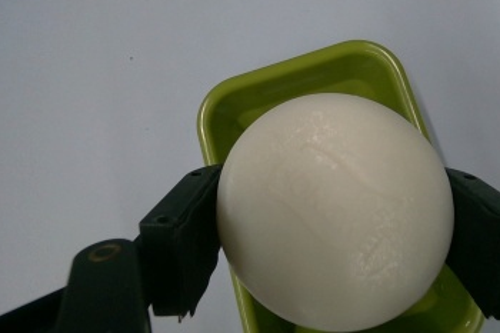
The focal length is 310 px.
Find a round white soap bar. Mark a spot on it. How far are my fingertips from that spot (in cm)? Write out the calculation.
Where the fingertips would meet: pixel (321, 179), depth ≈ 11.2 cm
Round white soap bar: pixel (336, 200), depth ≈ 7.2 cm
Forward = object depth - fingertip depth = 7.2 - 11.2 = -4.0 cm
Right of the fingertips ≈ 0.0 cm
Down from the fingertips ≈ 0.3 cm
Total distance = √(forward² + right² + down²) = √((-4.0)² + 0.0² + 0.3²) = 4.0 cm
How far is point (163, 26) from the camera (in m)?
0.19
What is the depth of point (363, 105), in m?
0.08
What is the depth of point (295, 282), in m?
0.07
